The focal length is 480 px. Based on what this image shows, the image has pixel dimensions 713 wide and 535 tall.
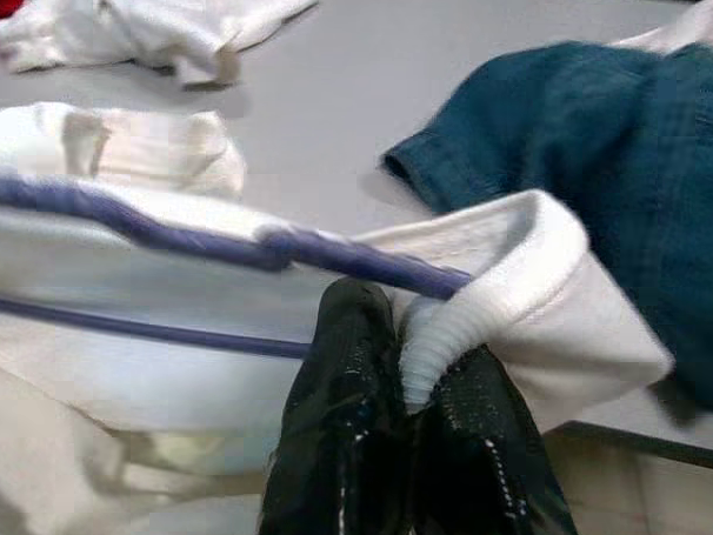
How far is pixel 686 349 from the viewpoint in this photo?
215mm

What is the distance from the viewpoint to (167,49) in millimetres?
398

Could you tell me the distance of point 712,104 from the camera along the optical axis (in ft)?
0.714

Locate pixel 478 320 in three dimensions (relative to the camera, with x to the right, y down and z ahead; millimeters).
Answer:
(17, 8, 67)

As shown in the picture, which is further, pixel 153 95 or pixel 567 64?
pixel 153 95

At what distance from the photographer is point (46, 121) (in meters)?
0.230

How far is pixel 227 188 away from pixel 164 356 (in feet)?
0.652

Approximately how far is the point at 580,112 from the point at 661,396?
0.155 meters

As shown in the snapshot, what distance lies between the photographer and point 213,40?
0.373 meters

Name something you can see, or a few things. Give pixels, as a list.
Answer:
- hanger (217, 239)

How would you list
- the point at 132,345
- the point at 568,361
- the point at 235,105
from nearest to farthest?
1. the point at 568,361
2. the point at 132,345
3. the point at 235,105

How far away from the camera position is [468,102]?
0.357m

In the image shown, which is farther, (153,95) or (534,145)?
(153,95)

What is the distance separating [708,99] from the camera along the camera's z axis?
0.219m

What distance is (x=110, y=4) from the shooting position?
0.404 m

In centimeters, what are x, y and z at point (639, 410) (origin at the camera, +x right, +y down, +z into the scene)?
(13.8, 7.0, 22.8)

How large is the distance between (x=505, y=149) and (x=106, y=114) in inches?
10.02

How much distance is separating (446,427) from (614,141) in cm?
23.6
